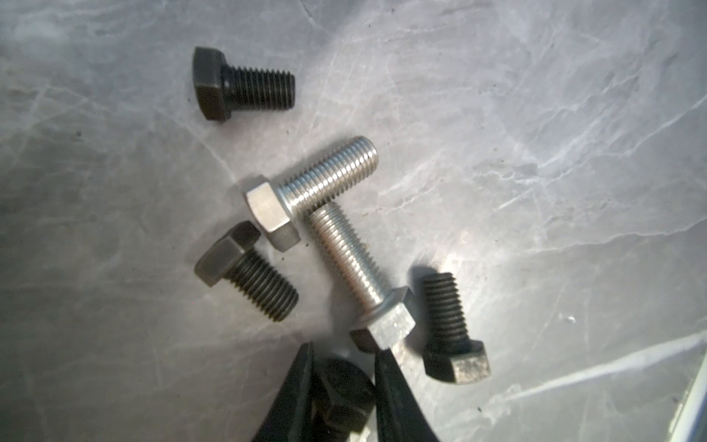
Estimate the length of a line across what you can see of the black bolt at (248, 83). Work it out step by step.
Physical span: about 3.4 cm
Endpoints: (193, 83), (294, 83)
Apparent span = 294 - 193 = 101 px
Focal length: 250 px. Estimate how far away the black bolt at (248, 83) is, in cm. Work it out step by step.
Distance = focal length * physical span / apparent span = 250 * 3.4 / 101 = 8.4 cm
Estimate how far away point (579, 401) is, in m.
0.11
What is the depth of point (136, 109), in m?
0.10
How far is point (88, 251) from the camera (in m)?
0.09
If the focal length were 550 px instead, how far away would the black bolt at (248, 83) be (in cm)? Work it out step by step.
Distance = focal length * physical span / apparent span = 550 * 3.4 / 101 = 18.5 cm
